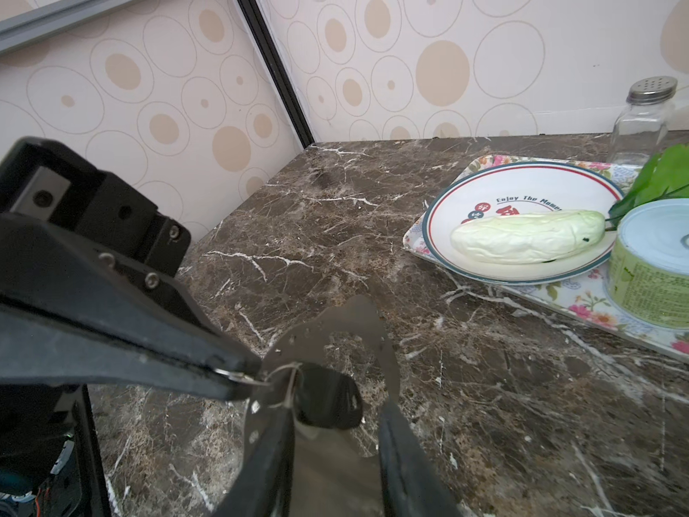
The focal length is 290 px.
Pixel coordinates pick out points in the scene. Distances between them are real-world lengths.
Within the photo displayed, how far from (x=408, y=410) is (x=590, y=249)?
0.695ft

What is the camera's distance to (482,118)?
0.547 meters

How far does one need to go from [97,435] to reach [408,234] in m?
0.488

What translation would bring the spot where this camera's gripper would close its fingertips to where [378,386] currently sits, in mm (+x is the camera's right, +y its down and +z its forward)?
(35, 67, 190)

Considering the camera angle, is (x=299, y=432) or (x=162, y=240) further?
(x=299, y=432)

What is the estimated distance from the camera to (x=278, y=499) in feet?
0.249

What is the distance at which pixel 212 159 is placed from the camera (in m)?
0.706

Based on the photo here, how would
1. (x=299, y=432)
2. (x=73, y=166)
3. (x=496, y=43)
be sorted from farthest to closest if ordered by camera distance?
1. (x=496, y=43)
2. (x=299, y=432)
3. (x=73, y=166)

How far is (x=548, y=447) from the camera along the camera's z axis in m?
0.213

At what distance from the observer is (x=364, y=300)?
34.5 centimetres

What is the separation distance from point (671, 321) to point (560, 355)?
77 millimetres

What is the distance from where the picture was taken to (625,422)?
0.208 m

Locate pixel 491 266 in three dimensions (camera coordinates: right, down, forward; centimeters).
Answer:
(15.2, 0.8, 30.5)

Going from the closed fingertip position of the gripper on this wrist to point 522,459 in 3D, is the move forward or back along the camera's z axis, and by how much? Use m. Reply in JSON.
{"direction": "forward", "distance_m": 0.118}

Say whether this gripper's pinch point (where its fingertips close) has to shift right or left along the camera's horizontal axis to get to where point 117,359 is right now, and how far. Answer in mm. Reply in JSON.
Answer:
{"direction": "left", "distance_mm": 62}

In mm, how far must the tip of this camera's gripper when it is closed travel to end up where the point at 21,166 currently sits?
139

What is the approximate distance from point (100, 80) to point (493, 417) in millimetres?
781

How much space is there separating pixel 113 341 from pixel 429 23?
61.7 centimetres

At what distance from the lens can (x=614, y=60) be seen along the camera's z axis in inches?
15.64

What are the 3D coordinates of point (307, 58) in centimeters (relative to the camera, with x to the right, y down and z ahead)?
(-9.1, -45.8, 70.2)

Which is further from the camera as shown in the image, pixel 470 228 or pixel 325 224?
pixel 325 224

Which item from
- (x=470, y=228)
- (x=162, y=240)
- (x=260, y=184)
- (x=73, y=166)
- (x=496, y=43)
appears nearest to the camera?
(x=73, y=166)

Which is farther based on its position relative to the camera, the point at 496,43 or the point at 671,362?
the point at 496,43

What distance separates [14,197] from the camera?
0.322 ft

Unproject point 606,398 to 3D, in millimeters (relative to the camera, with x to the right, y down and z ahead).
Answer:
(193, 96, 220)

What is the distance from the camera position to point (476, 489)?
211mm
